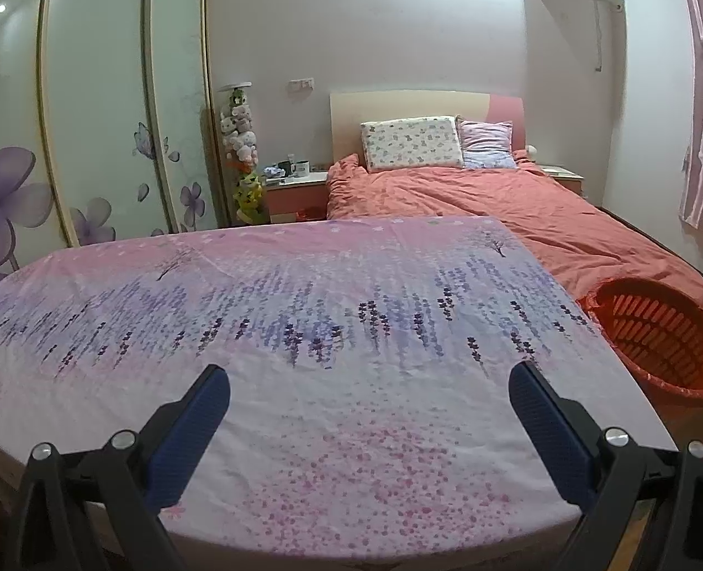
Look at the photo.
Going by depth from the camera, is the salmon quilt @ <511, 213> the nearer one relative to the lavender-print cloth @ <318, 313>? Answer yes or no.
No.

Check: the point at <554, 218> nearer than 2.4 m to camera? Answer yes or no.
Yes.

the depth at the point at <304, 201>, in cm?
Roughly 214.0 cm.

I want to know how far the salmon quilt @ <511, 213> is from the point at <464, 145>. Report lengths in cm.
The distance is about 96.1 cm.

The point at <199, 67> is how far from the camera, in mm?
1807 mm or so.

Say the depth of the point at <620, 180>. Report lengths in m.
Somewhere near 2.260 m.

